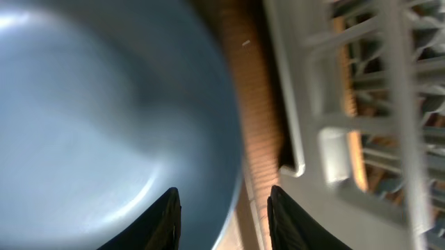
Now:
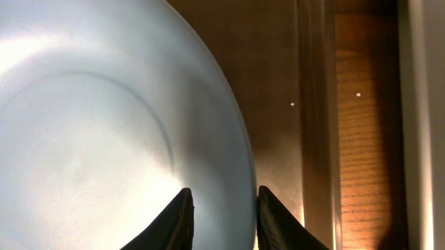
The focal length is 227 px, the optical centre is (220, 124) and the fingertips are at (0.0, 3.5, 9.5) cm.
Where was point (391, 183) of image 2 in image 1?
[278, 108]
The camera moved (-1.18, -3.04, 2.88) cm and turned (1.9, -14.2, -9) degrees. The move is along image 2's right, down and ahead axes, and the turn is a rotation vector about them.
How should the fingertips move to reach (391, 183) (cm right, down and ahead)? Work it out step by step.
In image 1: (278, 108)
Lens distortion: small
Corrected for the turn = (278, 108) rotated by (-1.9, 14.2, 9) degrees = (345, 129)
Parallax in y = 129 - 183 = -54 px
Pixels from centre = 129 - 124 = 5 px
Depth = (focal length * move down - pixels from centre * move ahead) / parallax = (227 * (-3.04) - 5 * 2.88) / (-54) = (-690.08 - 14.4) / (-54) = -704.48 / (-54) = 13.0 cm
Right of the camera ~ 10.0 cm
Down from the camera ~ 3.5 cm
From the fingertips = (right, down, depth) - fingertips = (10.0, 3.5, 13.0) - (0.0, 3.5, 9.5) = (10.0, 0.0, 3.5) cm
Between the fingers? no
